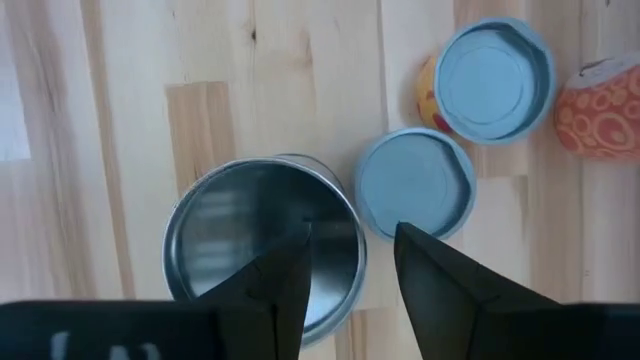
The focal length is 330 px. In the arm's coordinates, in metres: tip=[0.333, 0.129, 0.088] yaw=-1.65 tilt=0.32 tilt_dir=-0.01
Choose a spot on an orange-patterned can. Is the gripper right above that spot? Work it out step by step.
Orange-patterned can: at (596, 118)
Spot straight below the gripper: (354, 235)
Error right in the picture: about 0.133 m
Error up in the picture: about 0.050 m
Picture right, in the arm's axes = (cos(yaw), sin(yaw)) = (cos(-1.65), sin(-1.65)) = (-0.079, -0.997)
Picture up, in the arm's axes = (-sin(yaw), cos(yaw)) = (0.997, -0.079)
Move = error right * picture right + error up * picture up = 0.133 * (-0.079, -0.997) + 0.050 * (0.997, -0.079) = (0.039, -0.137) m
New position = tip + move = (0.333, 0.129) + (0.039, -0.137) = (0.372, -0.008) m
Distance to move = sqrt(0.039^2 + (-0.137)^2) = 0.142 m
Lined up (within 0.02 m)? 0.142 >= 0.02, so no
